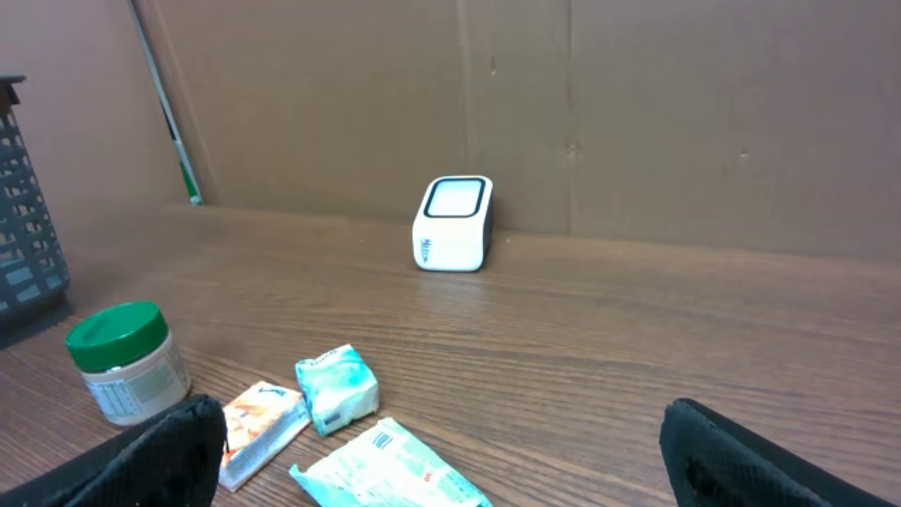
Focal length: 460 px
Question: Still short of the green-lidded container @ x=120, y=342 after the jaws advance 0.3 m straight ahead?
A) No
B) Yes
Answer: A

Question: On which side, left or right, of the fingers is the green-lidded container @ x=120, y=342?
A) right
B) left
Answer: B

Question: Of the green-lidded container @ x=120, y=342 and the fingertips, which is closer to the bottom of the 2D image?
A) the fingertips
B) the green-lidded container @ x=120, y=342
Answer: A

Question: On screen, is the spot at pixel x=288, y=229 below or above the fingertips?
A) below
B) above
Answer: B

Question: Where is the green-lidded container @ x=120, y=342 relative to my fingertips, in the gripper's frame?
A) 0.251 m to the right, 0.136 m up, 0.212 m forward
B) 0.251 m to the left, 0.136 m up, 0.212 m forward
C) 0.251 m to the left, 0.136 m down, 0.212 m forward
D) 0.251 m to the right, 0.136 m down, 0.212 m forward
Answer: C

